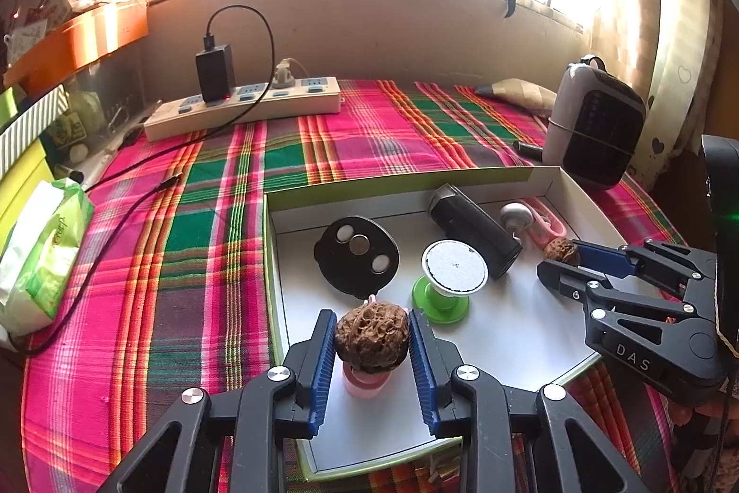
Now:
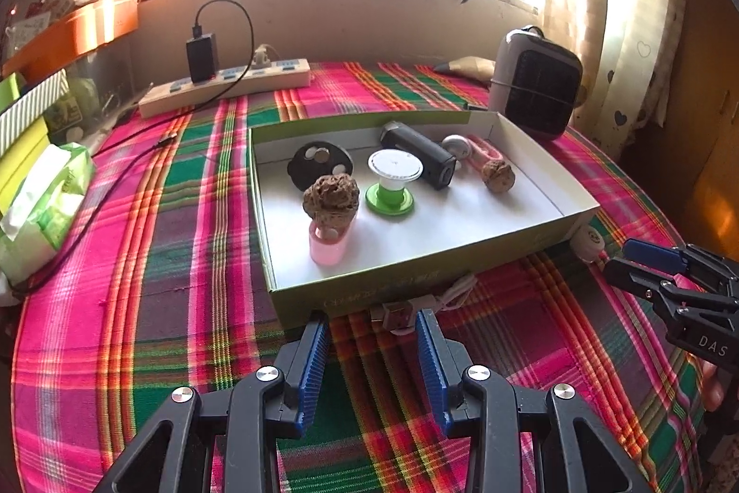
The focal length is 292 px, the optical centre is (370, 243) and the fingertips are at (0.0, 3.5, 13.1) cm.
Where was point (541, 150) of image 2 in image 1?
[600, 214]
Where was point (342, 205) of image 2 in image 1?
[386, 364]
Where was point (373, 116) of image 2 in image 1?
[422, 176]
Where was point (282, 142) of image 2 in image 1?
[309, 210]
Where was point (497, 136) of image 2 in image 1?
[557, 196]
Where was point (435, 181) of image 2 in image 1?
[495, 272]
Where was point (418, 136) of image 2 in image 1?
[477, 212]
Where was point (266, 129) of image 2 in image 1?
[289, 194]
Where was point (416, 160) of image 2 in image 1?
[480, 260]
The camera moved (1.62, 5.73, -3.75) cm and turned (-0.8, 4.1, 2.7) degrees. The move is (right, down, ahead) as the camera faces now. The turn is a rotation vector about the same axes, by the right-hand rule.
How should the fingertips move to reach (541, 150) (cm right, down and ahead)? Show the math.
Same point in image 1: (600, 214)
Lens distortion: too large to triangulate
Depth ≈ 22.3 cm
Right of the camera ≈ 15.5 cm
Down from the camera ≈ -8.5 cm
Offset = (right, down, depth) − fingertips = (15.5, -8.5, 22.3) − (0.0, 3.5, 13.1) = (15.5, -12.0, 9.2) cm
Between the fingers? no
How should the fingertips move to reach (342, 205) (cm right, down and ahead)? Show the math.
Same point in image 1: (386, 364)
Lens distortion: small
Without the rotation = (386, 364) rotated by (0.8, -4.1, -2.7) degrees = (371, 359)
Disparity in y = 359 − 205 = 154 px
Pixels from centre = 359 − 243 = 116 px
Depth = (focal length × move down − pixels from centre × move ahead) ÷ disparity = (292 × 5.73 − 116 × (-3.75)) ÷ 154 = (1673.16 − (-435)) ÷ 154 = 2108.16 ÷ 154 = 13.7 cm
Right of the camera = (x − centre x) × depth ÷ focal length = (342 − 370) × 13.7 ÷ 292 = -1.3 cm
Down from the camera = (y − centre y) × depth ÷ focal length = (205 − 243) × 13.7 ÷ 292 = -1.8 cm
Offset = (right, down, depth) − fingertips = (-1.3, -1.8, 13.7) − (0.0, 3.5, 13.1) = (-1.3, -5.3, 0.6) cm
Between the fingers? no
